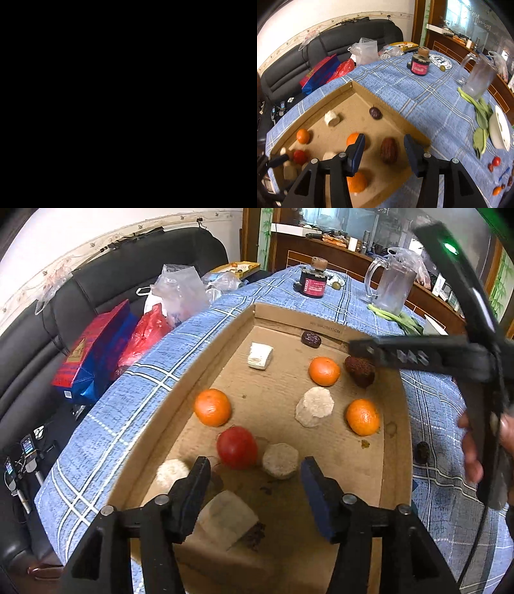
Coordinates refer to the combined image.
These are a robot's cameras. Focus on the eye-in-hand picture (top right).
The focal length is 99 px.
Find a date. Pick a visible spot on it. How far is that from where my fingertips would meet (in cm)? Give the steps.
Where the fingertips would meet: at (384, 137), depth ~ 12.9 cm
Date: at (389, 150), depth ~ 13.7 cm
Forward = object depth - fingertip depth = 13.7 - 12.9 = 0.8 cm
Right of the fingertips ~ 0.7 cm
Down from the fingertips ~ 2.3 cm
Straight-line distance = sqrt(forward**2 + right**2 + down**2) = sqrt(0.8**2 + 0.7**2 + 2.3**2) = 2.5 cm
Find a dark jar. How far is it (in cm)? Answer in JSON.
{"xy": [419, 66], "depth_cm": 25.3}
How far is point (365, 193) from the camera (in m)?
0.114
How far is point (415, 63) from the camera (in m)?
0.253
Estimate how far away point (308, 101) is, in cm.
20.7
